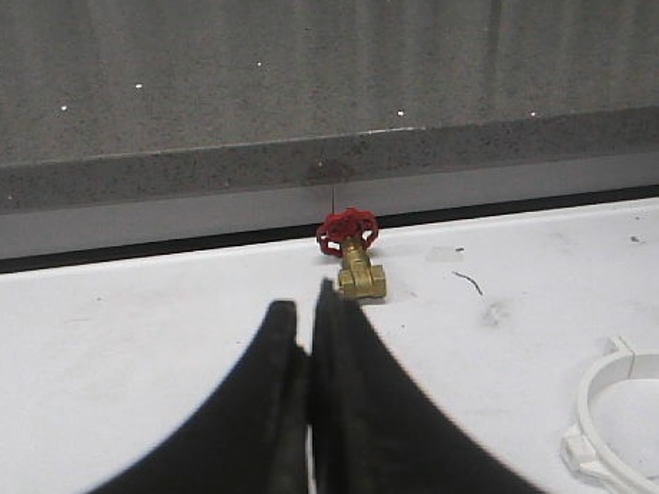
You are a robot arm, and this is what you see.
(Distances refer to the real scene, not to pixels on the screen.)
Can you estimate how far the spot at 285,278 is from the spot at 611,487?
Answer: 27.3 centimetres
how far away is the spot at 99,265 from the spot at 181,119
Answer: 14.2 centimetres
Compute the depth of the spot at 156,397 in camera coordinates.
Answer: 46.4 centimetres
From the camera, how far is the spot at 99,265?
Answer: 58.6 centimetres
